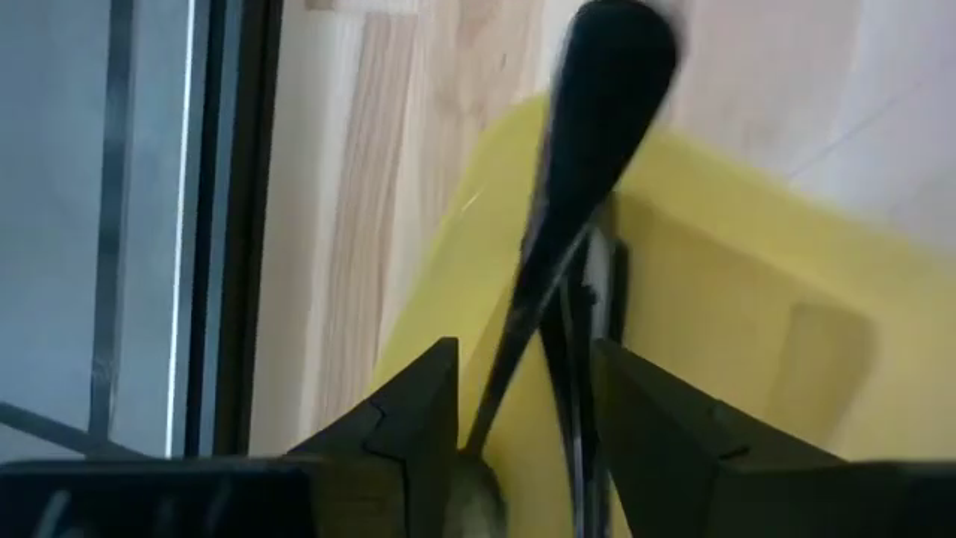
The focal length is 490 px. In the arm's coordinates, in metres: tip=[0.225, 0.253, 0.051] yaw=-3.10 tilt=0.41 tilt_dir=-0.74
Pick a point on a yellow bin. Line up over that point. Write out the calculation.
Yellow bin: at (792, 308)
Where the gripper would land: (561, 320)
Gap right in the picture ≈ 0.068 m
Gap up in the picture ≈ 0.006 m
Picture right, in the arm's axes = (cos(yaw), sin(yaw)) = (cos(-3.10), sin(-3.10)) = (-0.999, -0.042)
Picture up, in the arm's axes = (-sin(yaw), cos(yaw)) = (0.042, -0.999)
Move = gap right * picture right + gap up * picture up = 0.068 * (-0.999, -0.042) + 0.006 * (0.042, -0.999) = (-0.068, -0.009) m
Goal = tip + move = (0.225, 0.253) + (-0.068, -0.009) = (0.157, 0.244) m
Length of the move = sqrt((-0.068)^2 + (-0.009)^2) = 0.069 m
Lined up already (within 0.02 m)? 0.069 >= 0.02, so no
